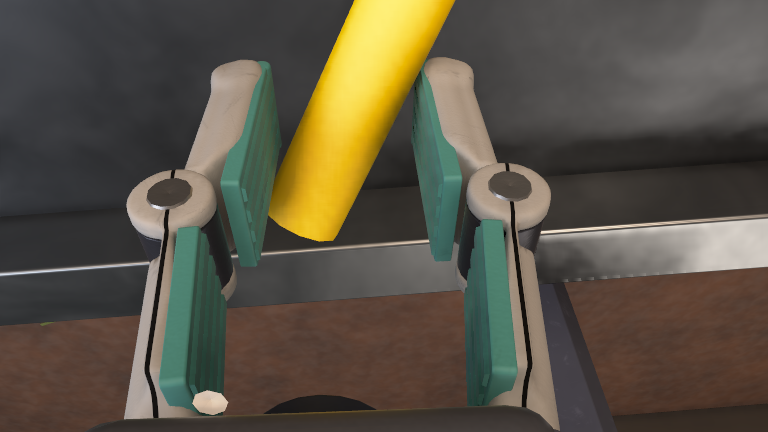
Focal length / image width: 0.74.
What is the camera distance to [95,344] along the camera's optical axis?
5.883 ft

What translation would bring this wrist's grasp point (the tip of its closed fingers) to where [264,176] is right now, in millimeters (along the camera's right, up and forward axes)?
(-17, -10, -8)

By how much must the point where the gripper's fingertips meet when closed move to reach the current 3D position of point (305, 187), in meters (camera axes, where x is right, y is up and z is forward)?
(-0.009, -0.012, -0.002)

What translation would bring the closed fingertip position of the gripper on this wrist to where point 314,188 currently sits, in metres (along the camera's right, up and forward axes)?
(-0.007, -0.012, -0.003)

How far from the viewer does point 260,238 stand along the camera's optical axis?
12.1 centimetres

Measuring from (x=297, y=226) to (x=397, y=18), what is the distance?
2.03 inches

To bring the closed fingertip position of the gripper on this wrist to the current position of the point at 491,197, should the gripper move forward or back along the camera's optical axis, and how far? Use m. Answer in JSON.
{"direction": "back", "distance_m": 0.033}

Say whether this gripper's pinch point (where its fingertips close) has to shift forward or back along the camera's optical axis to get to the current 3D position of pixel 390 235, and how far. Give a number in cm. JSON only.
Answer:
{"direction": "forward", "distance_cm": 9.7}

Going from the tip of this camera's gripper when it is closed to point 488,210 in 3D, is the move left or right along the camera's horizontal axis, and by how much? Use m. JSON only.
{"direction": "right", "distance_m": 0.027}

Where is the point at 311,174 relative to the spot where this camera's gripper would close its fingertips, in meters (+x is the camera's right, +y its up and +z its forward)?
(-0.007, -0.009, -0.004)

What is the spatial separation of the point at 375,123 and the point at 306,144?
0.017 meters

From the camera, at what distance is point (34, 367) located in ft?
6.110

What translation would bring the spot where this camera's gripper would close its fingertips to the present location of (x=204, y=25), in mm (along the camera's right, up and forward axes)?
(-51, 46, 59)

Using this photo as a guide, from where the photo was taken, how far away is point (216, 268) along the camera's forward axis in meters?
0.109

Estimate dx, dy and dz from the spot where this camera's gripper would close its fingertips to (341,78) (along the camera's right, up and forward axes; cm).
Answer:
(0.0, 1.1, -1.0)

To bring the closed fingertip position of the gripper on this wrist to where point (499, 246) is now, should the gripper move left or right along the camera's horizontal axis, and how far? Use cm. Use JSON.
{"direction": "right", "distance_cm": 2.8}

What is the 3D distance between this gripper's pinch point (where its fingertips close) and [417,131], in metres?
0.018

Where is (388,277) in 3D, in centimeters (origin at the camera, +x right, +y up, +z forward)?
(0.2, -2.6, 24.3)

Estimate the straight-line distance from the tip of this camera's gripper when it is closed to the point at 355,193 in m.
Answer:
0.014

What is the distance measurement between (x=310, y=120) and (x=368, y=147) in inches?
0.57
